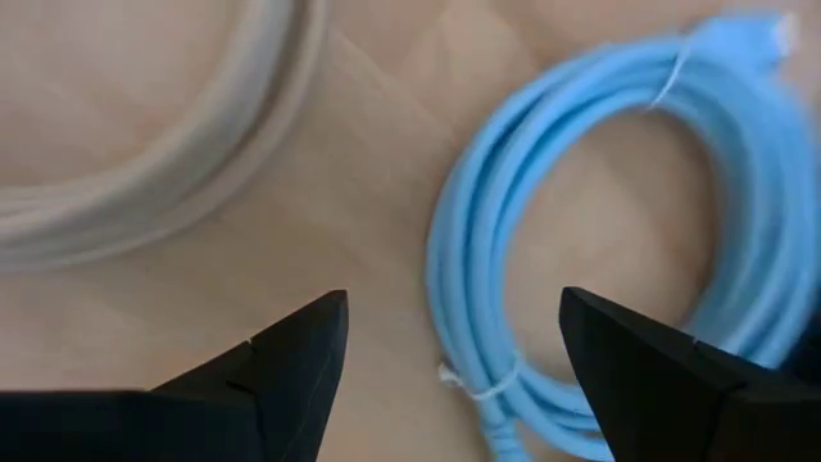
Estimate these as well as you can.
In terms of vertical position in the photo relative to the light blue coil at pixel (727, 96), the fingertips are further down.
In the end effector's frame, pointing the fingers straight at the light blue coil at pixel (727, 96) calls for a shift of 9 cm to the right and 5 cm up.
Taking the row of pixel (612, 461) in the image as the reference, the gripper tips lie above it.
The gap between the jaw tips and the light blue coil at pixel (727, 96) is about 11 cm.
